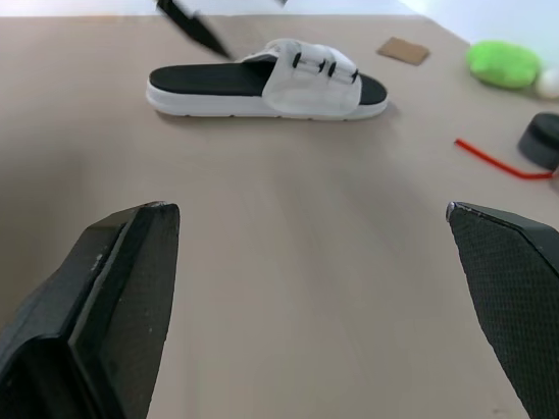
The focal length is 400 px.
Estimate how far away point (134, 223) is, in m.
0.075
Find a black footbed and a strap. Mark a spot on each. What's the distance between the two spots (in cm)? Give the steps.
Black footbed: pixel (180, 83), depth ≈ 38.4 cm
Strap: pixel (313, 80), depth ≈ 38.5 cm
Gap across the image ≈ 12.9 cm
Depth gap = 38.5 - 38.4 = 0.1 cm
Straight-line distance = sqrt(gap across the image^2 + depth gap^2) = sqrt(12.9^2 + 0.1^2) = 12.9 cm
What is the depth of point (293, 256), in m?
0.270
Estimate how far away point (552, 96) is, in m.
0.515
